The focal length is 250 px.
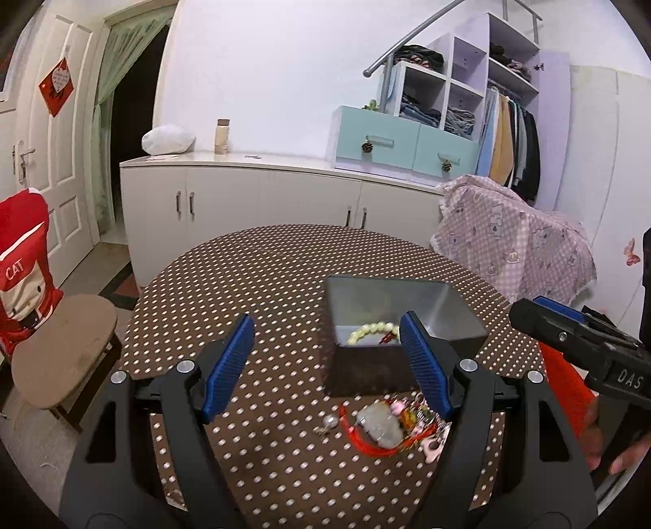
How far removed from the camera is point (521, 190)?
1061 millimetres

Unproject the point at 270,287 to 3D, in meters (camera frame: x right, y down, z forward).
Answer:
(-0.073, 0.046, 0.316)

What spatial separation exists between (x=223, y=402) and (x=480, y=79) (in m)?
1.57

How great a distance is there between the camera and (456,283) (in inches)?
15.47

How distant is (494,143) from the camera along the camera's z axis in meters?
0.97

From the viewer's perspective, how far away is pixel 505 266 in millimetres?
702

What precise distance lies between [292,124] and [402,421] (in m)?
1.42

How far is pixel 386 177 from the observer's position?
1.03 meters

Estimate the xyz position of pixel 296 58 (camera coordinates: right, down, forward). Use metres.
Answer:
(-0.172, -1.079, 1.094)

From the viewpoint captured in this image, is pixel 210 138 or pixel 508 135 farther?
pixel 210 138

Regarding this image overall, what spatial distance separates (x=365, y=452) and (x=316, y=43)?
161.3cm

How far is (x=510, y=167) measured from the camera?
39.56 inches

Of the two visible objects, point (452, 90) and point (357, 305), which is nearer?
point (357, 305)

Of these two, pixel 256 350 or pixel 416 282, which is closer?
pixel 256 350

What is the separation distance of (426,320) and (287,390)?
0.586 feet

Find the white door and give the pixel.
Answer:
[57,86]

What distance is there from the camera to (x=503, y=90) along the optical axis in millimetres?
1045

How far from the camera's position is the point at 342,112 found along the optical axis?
0.95 metres
